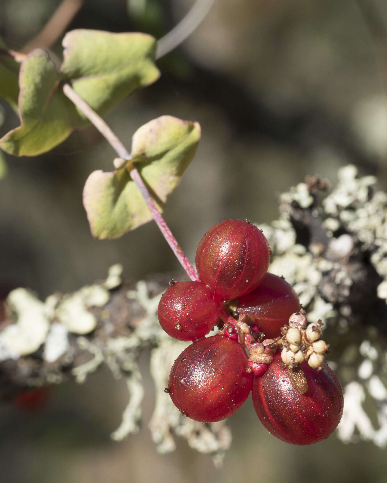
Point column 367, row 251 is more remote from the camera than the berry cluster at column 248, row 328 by 1.2 inches.
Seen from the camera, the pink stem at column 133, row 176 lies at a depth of 2.6 inches.
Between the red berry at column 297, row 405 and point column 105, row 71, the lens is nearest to the red berry at column 297, row 405.
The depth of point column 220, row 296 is 2.1 inches.
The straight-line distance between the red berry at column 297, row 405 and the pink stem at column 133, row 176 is 1.3 inches.
